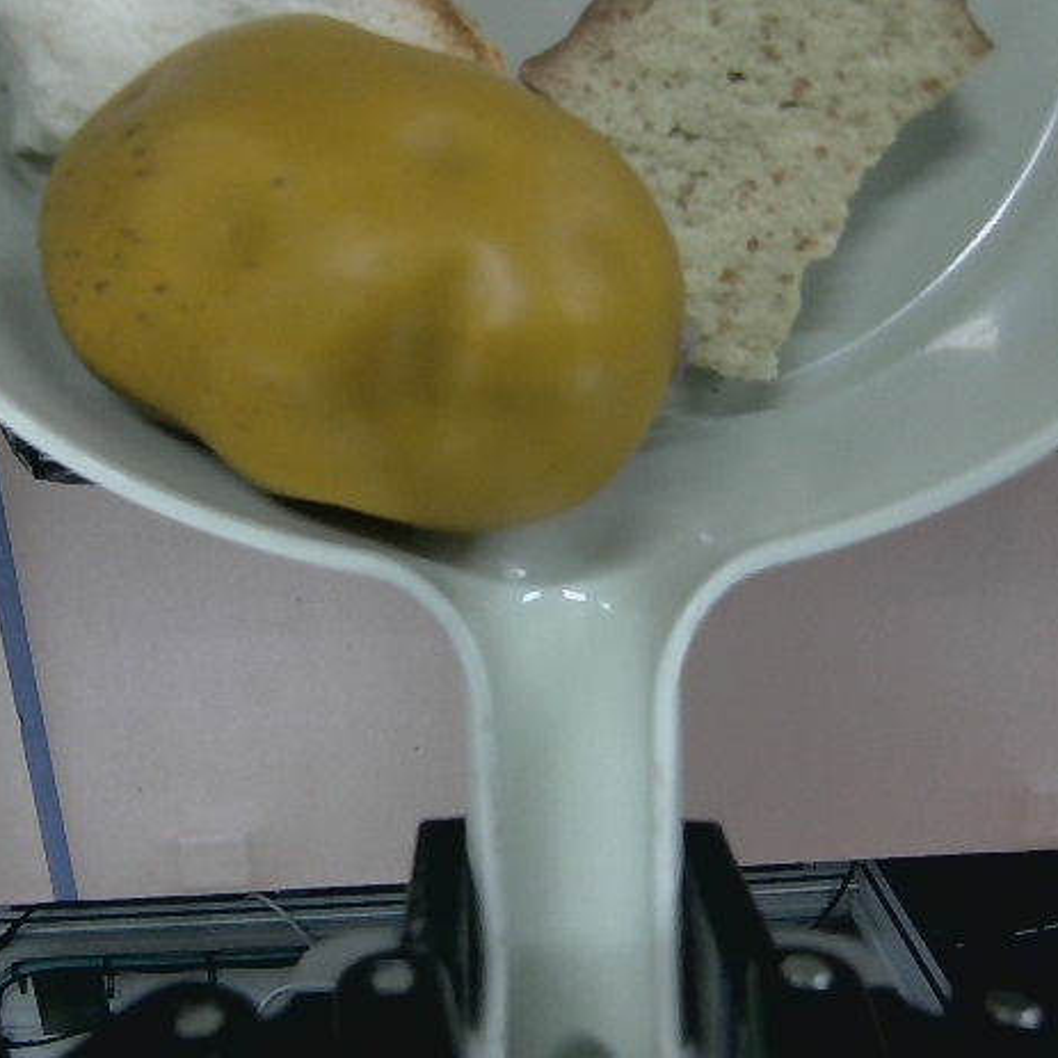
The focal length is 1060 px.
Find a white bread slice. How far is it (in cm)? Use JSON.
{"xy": [750, 85], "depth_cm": 19.5}
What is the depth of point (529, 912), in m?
0.148
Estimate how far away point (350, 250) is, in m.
0.143
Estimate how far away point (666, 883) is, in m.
0.147
